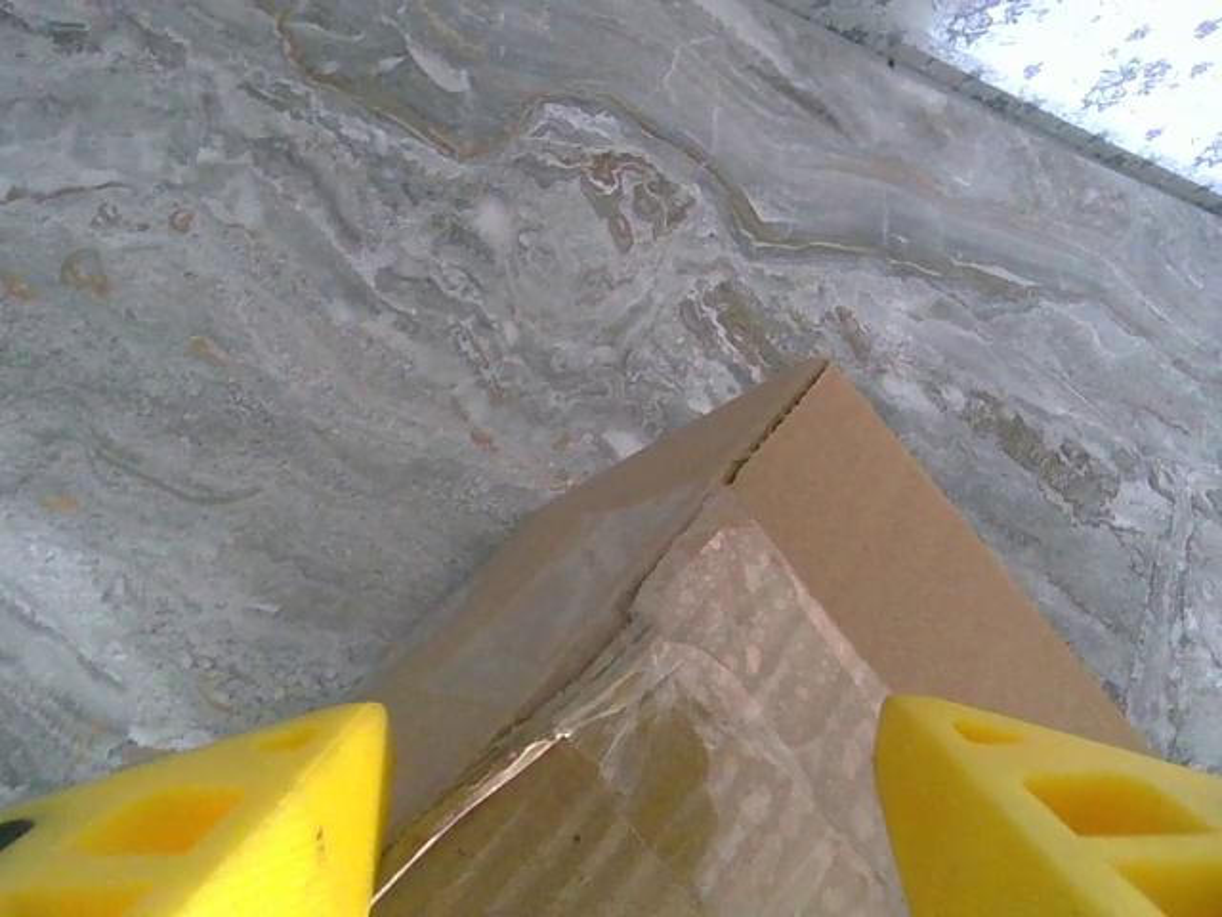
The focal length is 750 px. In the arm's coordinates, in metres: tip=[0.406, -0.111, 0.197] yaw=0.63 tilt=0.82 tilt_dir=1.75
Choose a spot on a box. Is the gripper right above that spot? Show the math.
Box: at (625, 768)
Going straight down, the gripper lands at: (589, 733)
Error right in the image ≈ 0.006 m
Error up in the image ≈ -0.006 m
Image right, in the arm's axes = (cos(yaw), sin(yaw)) = (cos(0.63), sin(0.63)) = (0.808, 0.589)
Image up, in the arm's axes = (-sin(yaw), cos(yaw)) = (-0.589, 0.808)
Move = error right * image right + error up * image up = 0.006 * (0.808, 0.589) + (-0.006) * (-0.589, 0.808) = (0.008, -0.001) m
Target = tip + move = (0.406, -0.111) + (0.008, -0.001) = (0.414, -0.112) m
Length of the move = sqrt(0.008^2 + (-0.001)^2) = 0.008 m
Lined up (within 0.02 m)? 0.008 < 0.02, so yes
